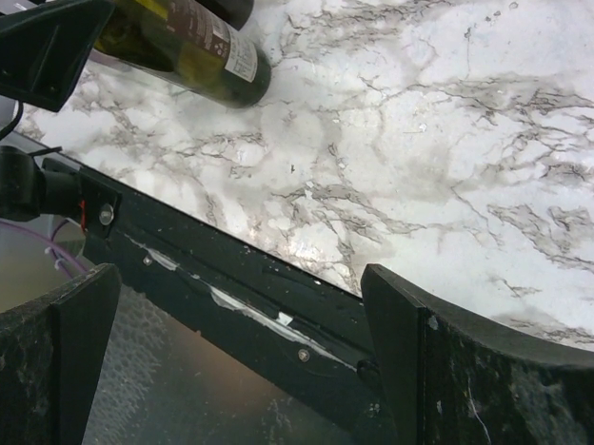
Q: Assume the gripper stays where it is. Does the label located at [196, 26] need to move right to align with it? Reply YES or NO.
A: YES
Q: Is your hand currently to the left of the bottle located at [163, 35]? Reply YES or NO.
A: NO
